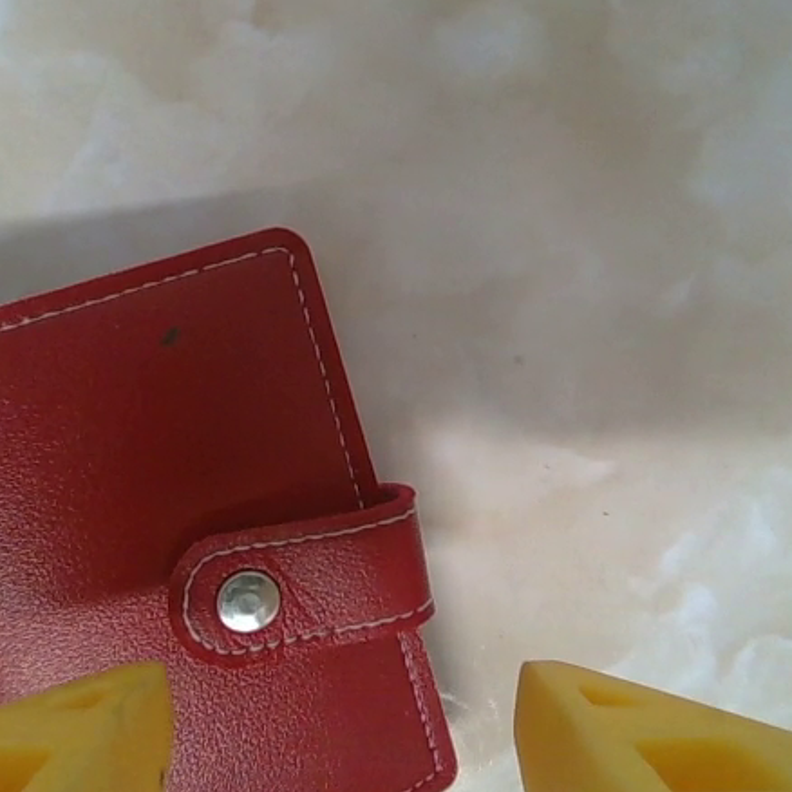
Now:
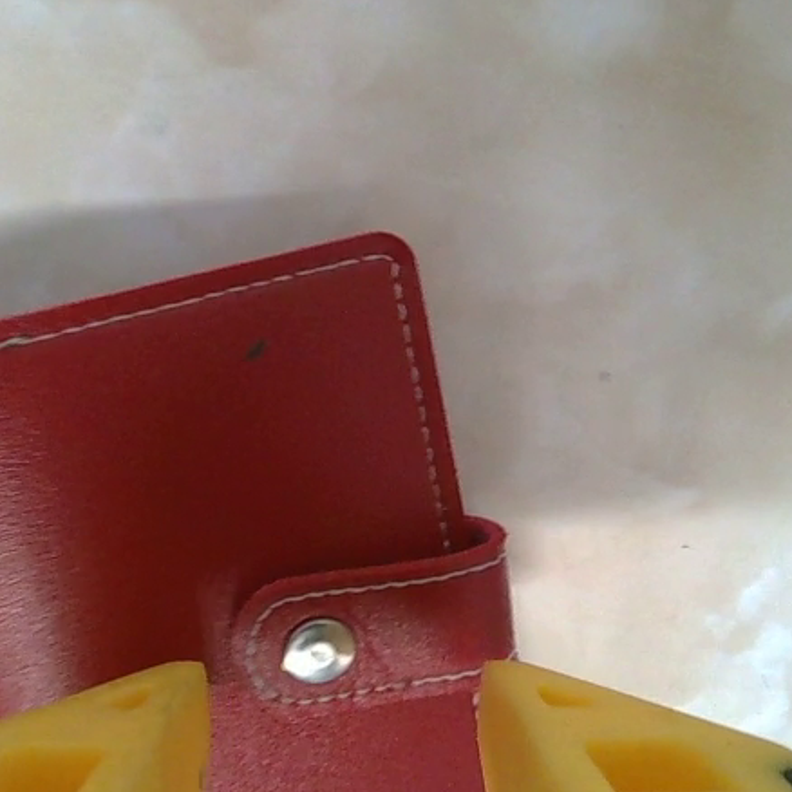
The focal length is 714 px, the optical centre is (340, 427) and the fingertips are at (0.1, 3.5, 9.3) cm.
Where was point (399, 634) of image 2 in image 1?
[319, 584]
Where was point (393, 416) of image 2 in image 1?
[301, 390]
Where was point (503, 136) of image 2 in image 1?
[412, 151]
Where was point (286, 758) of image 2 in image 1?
[228, 706]
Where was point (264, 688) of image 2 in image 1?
[201, 639]
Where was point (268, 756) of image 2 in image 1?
[211, 706]
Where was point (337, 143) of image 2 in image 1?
[266, 164]
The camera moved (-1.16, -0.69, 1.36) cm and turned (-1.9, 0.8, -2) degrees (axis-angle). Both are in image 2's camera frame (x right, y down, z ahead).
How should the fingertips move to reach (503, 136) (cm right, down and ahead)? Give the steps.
Match in image 1: (412, 151)
Lens distortion: small
Corrected for the turn = (412, 151) rotated by (1.9, -0.8, 2) degrees = (413, 126)
Shift in x = 413 − 503 = -90 px
Pixels from centre = 413 − 340 = 73 px
Depth = (focal length × move right − pixels from centre × move ahead) / shift = (714 × (-1.16) − 73 × 1.36) / (-90) = (-828.24 − 99.28) / (-90) = -927.52 / (-90) = 10.3 cm
Right of the camera = (x − centre x) × depth / focal length = (503 − 340) × 10.3 / 714 = 2.4 cm
Down from the camera = (y − centre y) × depth / focal length = (136 − 427) × 10.3 / 714 = -4.2 cm
Offset = (right, down, depth) − fingertips = (2.4, -4.2, 10.3) − (0.1, 3.5, 9.3) = (2.3, -7.7, 1.0) cm
Between the fingers? no
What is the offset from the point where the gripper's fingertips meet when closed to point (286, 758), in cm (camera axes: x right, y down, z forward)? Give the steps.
Match in image 1: (228, 706)
Lens distortion: small
Corrected for the turn = (228, 706) rotated by (1.9, -0.8, 2) degrees = (210, 675)
Shift in y = 675 − 758 = -83 px
Pixels from centre = 675 − 427 = 248 px
Depth = (focal length × move down − pixels from centre × move ahead) / shift = (714 × (-0.69) − 248 × 1.36) / (-83) = (-492.66 − 337.28) / (-83) = -829.94 / (-83) = 10.0 cm
Right of the camera = (x − centre x) × depth / focal length = (286 − 340) × 10.0 / 714 = -0.8 cm
Down from the camera = (y − centre y) × depth / focal length = (758 − 427) × 10.0 / 714 = 4.6 cm
Offset = (right, down, depth) − fingertips = (-0.8, 4.6, 10.0) − (0.1, 3.5, 9.3) = (-0.9, 1.1, 0.7) cm
Between the fingers? maybe
